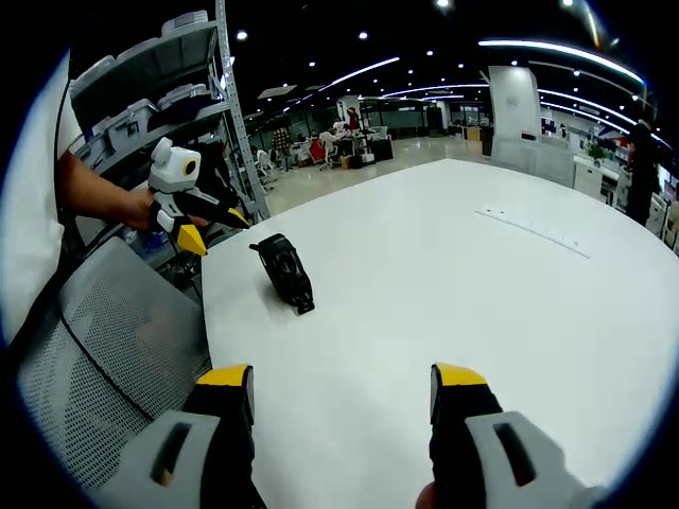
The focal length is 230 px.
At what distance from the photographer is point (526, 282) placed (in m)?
0.243

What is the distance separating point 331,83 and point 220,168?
223.41 inches

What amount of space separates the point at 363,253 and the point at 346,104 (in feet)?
20.966

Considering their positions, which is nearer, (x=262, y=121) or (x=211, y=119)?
(x=211, y=119)

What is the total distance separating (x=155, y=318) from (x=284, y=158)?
231.52 inches

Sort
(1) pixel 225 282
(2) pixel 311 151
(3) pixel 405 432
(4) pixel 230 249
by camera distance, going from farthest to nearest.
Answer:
(2) pixel 311 151, (4) pixel 230 249, (1) pixel 225 282, (3) pixel 405 432

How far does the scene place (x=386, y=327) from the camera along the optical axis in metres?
0.248

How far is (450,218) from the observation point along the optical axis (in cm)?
43.7

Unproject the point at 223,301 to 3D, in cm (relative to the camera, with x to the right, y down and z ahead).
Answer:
(-20.7, 6.7, 34.3)

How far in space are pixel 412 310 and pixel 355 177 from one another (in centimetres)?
373.7

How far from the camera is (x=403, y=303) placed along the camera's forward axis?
10.73 inches

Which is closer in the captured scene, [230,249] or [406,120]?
[230,249]

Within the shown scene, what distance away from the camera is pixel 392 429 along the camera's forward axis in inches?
5.86

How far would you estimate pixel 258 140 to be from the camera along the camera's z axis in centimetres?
521.0

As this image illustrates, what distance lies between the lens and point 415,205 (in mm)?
526

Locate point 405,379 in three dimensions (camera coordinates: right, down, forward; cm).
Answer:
(5.9, 11.2, 18.9)

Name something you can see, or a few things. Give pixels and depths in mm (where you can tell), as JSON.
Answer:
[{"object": "tape measure", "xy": [285, 270], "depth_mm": 286}, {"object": "metal shelf rack", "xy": [227, 72]}, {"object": "mesh chair", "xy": [106, 339]}]

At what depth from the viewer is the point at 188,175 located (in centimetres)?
26.4
